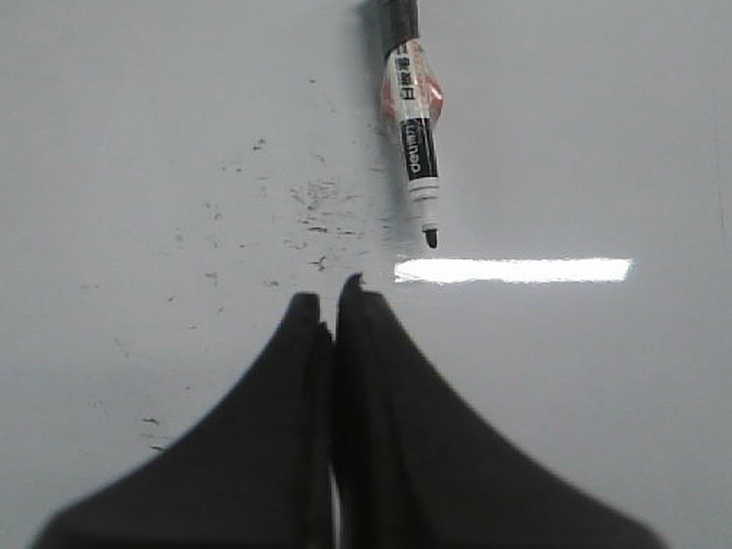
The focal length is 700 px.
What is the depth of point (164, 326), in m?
0.33
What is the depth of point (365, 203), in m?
0.34
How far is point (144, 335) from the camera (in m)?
0.33
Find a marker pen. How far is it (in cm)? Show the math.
Pixel: (411, 114)
Edge pixels: (380, 105), (442, 99)
Apparent size = √((442 - 380)² + (105 - 99)²) = 62 px
Physical size ≈ 2.9 cm
Distance from the camera = focal length × physical size / apparent size = 700 × 2.9 / 62 = 32.7 cm
